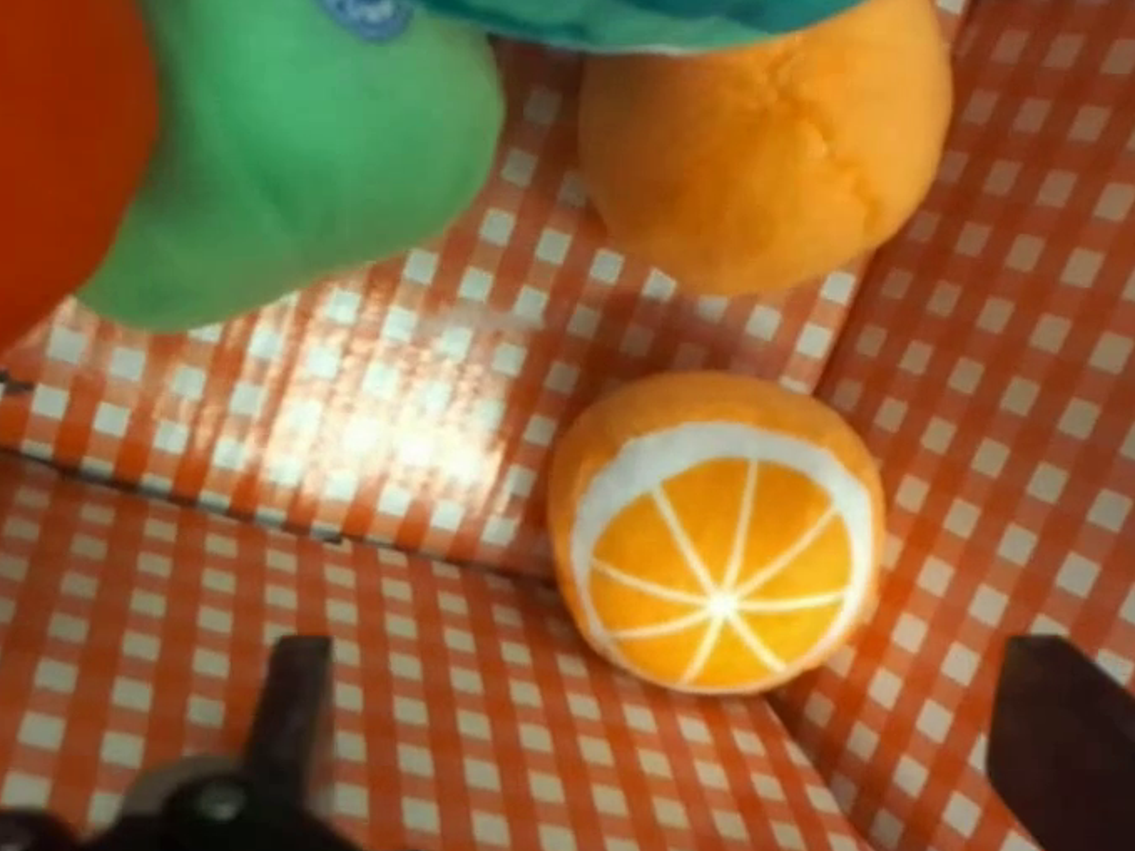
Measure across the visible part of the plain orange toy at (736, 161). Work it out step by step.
True size ≈ 5.5 cm
Edge pixels: (590, 201), (952, 104)
Size in pixels = √((952 − 590)² + (201 − 104)²) = 375 px
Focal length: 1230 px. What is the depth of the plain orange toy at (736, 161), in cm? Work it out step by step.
Distance from the camera = focal length × true size ÷ size in pixels = 1230 × 5.5 ÷ 375 = 18.0 cm
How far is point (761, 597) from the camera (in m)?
0.198
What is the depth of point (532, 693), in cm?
20.9
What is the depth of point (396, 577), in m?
0.224
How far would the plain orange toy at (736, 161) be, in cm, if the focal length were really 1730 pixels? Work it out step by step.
Distance from the camera = focal length × true size ÷ size in pixels = 1730 × 5.5 ÷ 375 = 25.4 cm
